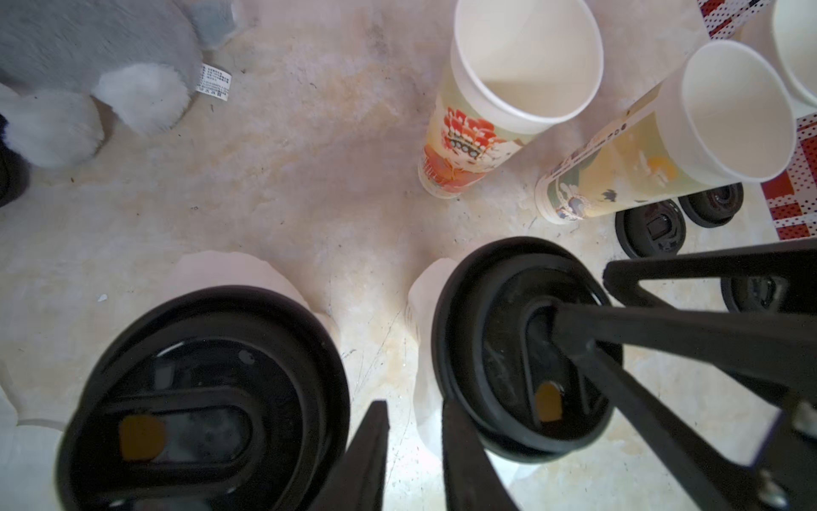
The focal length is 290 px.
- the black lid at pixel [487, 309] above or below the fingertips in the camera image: above
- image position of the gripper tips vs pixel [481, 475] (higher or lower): higher
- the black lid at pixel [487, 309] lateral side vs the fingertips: right
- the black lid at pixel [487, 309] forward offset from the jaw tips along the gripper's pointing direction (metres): 0.026
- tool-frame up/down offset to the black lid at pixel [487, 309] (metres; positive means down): -0.020
